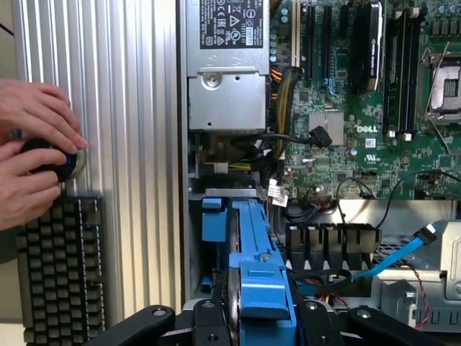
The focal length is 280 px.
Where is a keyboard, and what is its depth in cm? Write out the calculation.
Pixel: (62, 267)
Endpoints: (19, 272), (102, 267)
Size in the image = √((102 - 19)² + (272 - 267)²) = 83 px
True size ≈ 12.1 cm
Distance from the camera = focal length · true size / size in the image = 280 · 12.1 / 83 = 40.8 cm
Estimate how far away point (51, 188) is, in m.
0.35
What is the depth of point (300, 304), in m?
0.10
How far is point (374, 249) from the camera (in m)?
0.31
